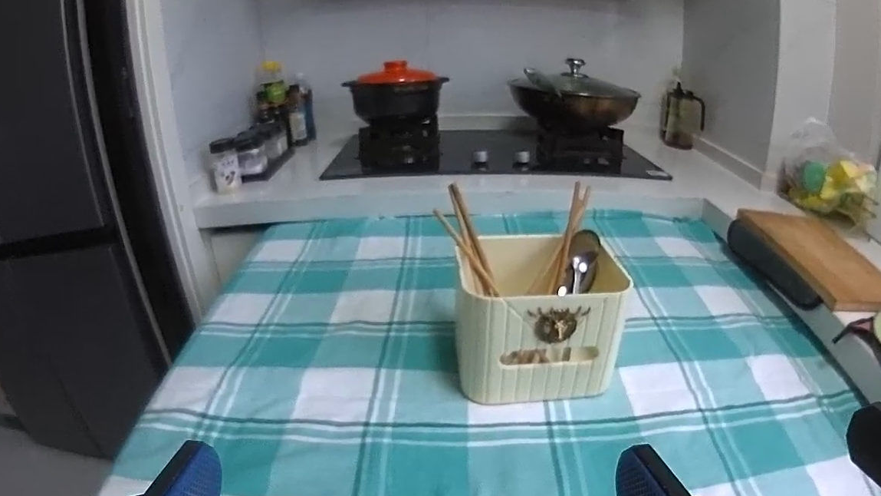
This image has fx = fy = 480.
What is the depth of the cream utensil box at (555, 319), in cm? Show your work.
Actual span ~ 15.9 cm
Opposite edges: (455, 319), (624, 319)
Span in pixels = 624 - 455 = 169 px
Distance = focal length * actual span / span in pixels = 480 * 15.9 / 169 = 45.2 cm
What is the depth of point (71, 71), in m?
0.64
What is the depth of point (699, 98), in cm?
106.5
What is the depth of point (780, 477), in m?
0.33
